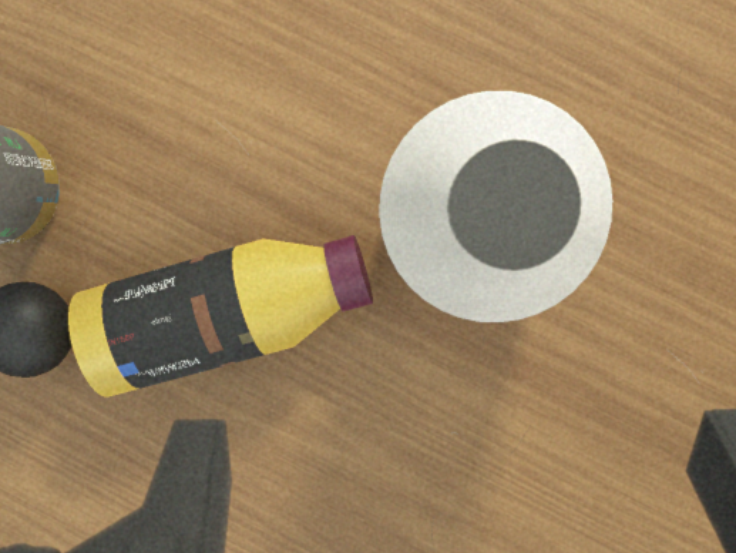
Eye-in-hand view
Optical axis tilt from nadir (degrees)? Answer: 5
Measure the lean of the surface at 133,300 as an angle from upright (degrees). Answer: 53
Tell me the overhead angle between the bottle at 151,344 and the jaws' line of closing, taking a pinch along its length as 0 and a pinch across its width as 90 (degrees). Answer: 15
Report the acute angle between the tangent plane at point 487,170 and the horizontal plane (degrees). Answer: 0
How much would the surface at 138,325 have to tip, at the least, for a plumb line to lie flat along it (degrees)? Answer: 82
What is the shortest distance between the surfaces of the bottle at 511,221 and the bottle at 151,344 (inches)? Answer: 0.6
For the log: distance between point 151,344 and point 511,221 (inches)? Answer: 7.7
